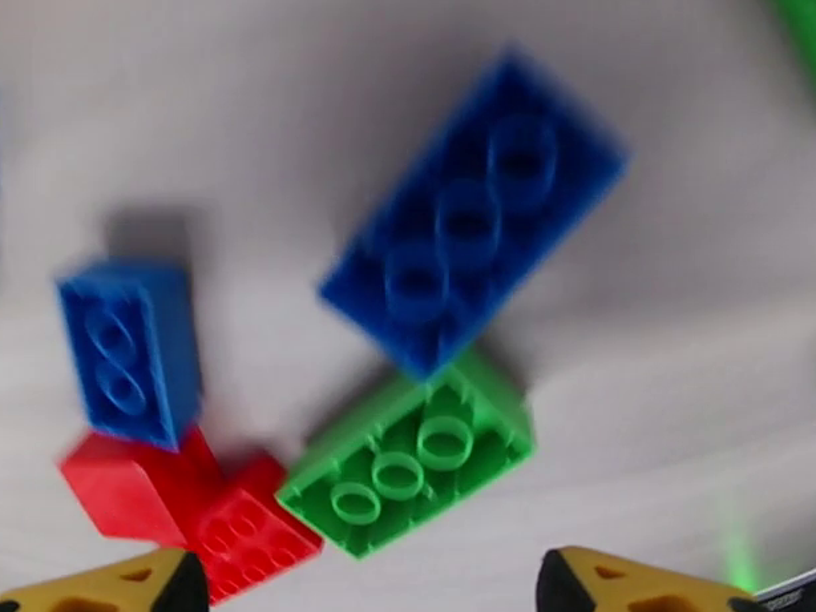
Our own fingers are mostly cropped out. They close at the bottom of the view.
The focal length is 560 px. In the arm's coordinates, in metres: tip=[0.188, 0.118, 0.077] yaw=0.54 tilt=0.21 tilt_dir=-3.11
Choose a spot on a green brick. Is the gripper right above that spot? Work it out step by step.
Green brick: at (420, 445)
Where the gripper would land: (422, 452)
Offset right in the image ~ -0.001 m
Offset up in the image ~ 0.003 m
Image right, in the arm's axes = (cos(yaw), sin(yaw)) = (cos(0.54), sin(0.54)) = (0.858, 0.514)
Image up, in the arm's axes = (-sin(yaw), cos(yaw)) = (-0.514, 0.858)
Move = offset right * image right + offset up * image up = -0.001 * (0.858, 0.514) + 0.003 * (-0.514, 0.858) = (-0.002, 0.002) m
Target = tip + move = (0.188, 0.118) + (-0.002, 0.002) = (0.186, 0.120) m
Length of the move = sqrt((-0.002)**2 + 0.002**2) = 0.003 m
Lined up (within 0.02 m)? 0.003 < 0.02, so yes
